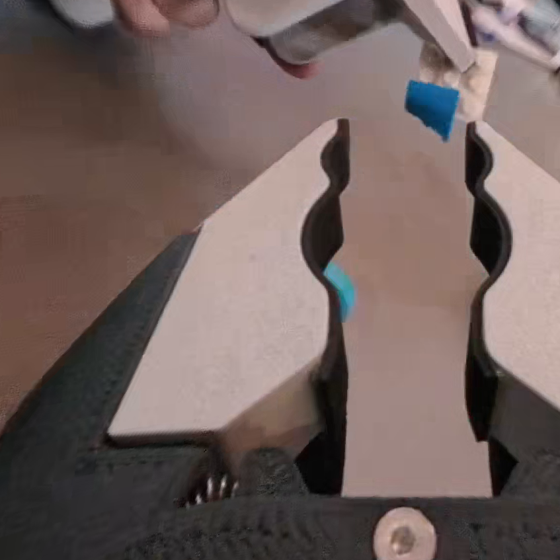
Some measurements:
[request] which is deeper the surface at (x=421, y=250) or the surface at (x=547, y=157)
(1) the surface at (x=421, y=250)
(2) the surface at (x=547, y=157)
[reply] 2
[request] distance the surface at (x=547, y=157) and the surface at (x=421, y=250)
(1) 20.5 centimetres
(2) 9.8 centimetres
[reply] 1
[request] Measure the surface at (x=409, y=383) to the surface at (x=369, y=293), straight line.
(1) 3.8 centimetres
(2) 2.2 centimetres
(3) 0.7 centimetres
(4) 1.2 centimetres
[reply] 1
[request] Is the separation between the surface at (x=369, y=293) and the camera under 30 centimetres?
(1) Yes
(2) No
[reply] 1
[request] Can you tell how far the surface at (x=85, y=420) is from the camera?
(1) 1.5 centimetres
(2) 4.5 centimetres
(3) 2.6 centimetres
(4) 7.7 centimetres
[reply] 4
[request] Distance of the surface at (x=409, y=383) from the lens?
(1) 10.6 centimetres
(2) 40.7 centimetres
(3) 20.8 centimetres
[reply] 3
